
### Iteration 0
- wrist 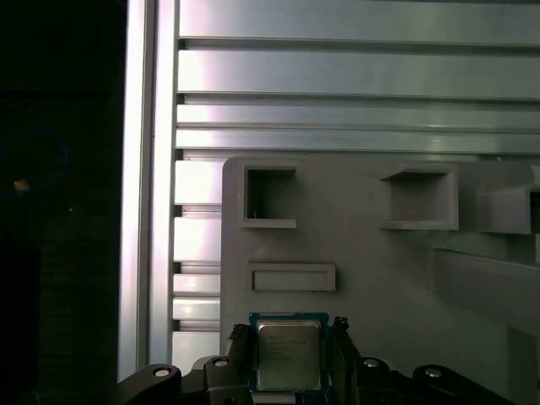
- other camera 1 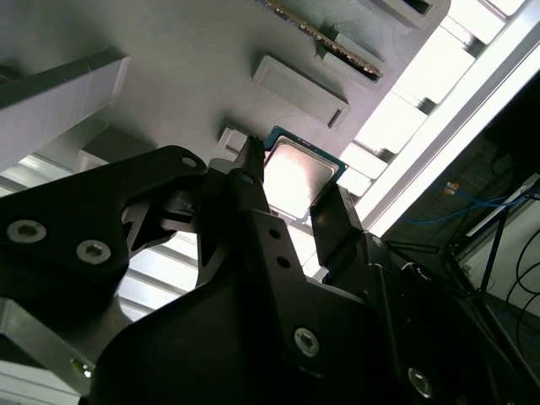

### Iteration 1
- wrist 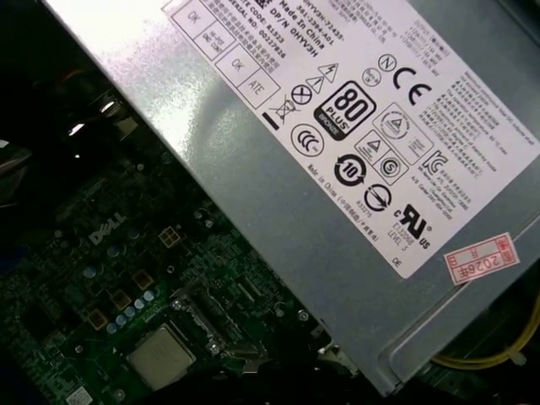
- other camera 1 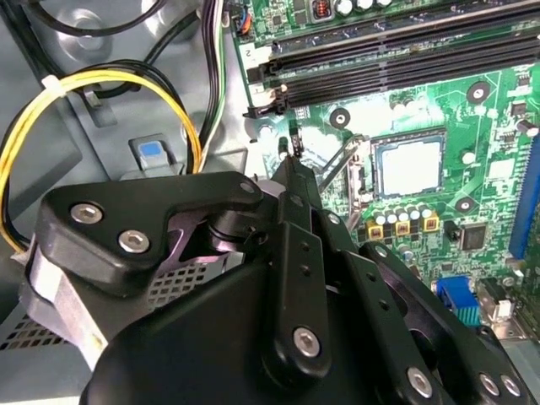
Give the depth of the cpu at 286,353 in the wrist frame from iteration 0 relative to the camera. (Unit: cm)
14
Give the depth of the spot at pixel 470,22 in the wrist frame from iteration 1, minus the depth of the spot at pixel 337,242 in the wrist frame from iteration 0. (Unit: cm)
-16
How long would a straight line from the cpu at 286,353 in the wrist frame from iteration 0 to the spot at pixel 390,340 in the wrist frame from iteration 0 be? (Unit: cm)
12
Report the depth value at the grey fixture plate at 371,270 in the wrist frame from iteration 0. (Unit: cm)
23
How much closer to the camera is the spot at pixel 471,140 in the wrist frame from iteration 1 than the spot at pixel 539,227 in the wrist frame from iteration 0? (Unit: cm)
14
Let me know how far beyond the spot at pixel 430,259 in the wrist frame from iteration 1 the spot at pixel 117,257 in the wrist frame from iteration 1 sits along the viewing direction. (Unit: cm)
14
